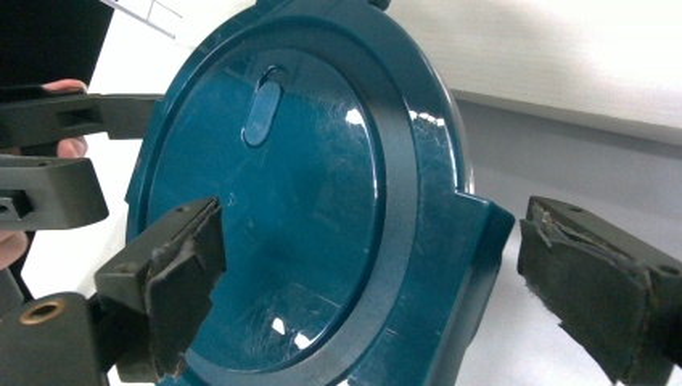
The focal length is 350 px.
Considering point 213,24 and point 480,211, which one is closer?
point 480,211

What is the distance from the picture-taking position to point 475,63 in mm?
134

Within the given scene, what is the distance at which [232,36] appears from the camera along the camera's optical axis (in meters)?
0.130

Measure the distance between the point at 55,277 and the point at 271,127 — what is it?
14.79 inches

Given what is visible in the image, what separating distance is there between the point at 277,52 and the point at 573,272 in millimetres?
103

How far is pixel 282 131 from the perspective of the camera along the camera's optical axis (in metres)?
0.109

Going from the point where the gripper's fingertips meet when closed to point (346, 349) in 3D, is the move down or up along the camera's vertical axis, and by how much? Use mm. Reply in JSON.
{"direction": "down", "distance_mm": 33}

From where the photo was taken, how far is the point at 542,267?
81mm

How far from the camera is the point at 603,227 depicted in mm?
73

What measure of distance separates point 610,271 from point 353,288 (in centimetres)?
5.3

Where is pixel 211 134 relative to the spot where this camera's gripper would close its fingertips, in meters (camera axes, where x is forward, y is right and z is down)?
(0.017, -0.057, -0.028)

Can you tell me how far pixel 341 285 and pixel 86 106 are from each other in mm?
162

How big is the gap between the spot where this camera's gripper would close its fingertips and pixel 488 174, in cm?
6.1

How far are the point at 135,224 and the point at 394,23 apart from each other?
12.2 centimetres

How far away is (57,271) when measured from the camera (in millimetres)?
353

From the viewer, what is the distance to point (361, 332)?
0.283 ft

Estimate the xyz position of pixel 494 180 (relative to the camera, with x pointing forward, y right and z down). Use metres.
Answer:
(0.140, 0.062, -0.005)

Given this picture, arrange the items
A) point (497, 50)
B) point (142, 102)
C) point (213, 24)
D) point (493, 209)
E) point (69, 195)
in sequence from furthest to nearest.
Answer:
1. point (213, 24)
2. point (142, 102)
3. point (497, 50)
4. point (69, 195)
5. point (493, 209)

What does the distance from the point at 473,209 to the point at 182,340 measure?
2.57 inches

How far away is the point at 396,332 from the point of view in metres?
0.081

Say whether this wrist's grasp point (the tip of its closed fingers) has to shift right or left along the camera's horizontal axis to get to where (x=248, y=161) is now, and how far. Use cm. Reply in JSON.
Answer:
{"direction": "left", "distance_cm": 3.9}

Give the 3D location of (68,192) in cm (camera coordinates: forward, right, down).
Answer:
(10.5, -8.2, 0.0)

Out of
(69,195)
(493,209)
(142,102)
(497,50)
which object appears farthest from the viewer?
(142,102)

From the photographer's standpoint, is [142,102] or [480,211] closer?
[480,211]

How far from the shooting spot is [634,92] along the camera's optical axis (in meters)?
0.106

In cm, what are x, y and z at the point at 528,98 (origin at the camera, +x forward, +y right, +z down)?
(12.2, 6.6, -3.3)

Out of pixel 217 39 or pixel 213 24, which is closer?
pixel 217 39
